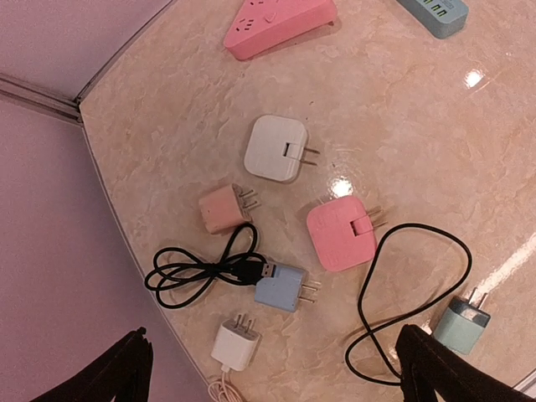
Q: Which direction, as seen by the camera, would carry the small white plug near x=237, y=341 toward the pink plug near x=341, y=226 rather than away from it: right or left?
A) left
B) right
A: B) right
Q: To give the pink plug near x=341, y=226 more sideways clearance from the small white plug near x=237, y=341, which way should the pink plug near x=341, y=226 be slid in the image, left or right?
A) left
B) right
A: B) right
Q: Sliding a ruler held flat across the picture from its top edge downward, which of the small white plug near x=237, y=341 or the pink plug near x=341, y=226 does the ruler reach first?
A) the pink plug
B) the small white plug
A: A) the pink plug
